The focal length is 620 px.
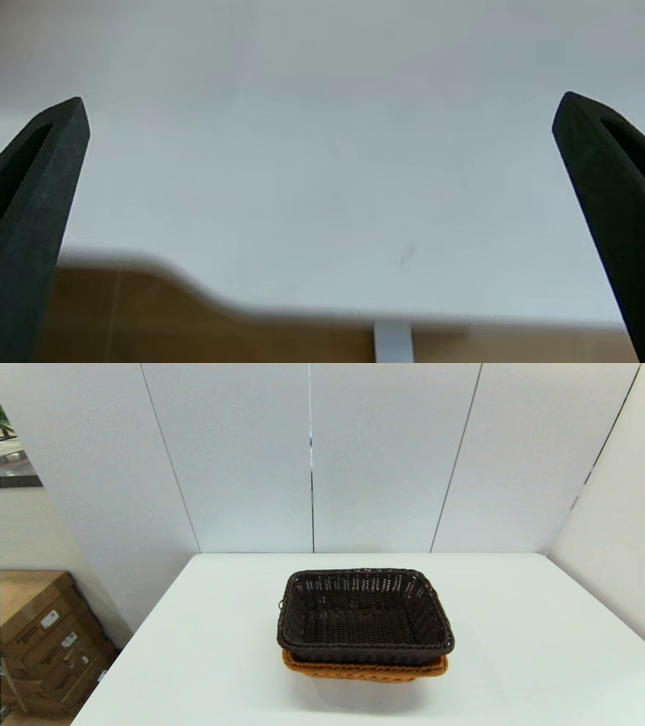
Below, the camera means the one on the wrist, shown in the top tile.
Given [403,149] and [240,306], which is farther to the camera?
[403,149]

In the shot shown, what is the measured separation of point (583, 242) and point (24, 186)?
0.301 m

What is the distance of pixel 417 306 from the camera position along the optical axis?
29.8 cm

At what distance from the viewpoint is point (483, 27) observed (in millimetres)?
411

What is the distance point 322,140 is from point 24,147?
243mm

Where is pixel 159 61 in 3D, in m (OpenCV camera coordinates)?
(-0.097, -0.071, 0.352)

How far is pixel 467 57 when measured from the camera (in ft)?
1.291

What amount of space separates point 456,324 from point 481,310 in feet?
0.045

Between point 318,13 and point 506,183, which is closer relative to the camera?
point 506,183

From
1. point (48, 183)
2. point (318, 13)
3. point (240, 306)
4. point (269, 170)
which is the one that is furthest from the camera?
point (318, 13)

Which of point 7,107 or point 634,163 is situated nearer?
point 634,163

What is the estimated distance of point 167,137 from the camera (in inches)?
12.78

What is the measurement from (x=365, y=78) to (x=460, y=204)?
94 mm

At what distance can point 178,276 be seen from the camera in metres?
0.288

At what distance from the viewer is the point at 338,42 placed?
38.3 centimetres

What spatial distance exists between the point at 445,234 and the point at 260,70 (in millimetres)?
141

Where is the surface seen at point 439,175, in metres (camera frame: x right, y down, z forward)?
(0.062, -0.004, 0.341)

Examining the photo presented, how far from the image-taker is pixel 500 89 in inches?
15.06

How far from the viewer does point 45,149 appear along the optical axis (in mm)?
103

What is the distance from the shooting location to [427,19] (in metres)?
0.408

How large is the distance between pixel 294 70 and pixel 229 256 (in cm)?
12.7

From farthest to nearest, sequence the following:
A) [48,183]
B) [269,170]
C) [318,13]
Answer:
1. [318,13]
2. [269,170]
3. [48,183]

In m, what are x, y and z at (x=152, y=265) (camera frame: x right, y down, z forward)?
(-0.082, 0.040, 0.289)
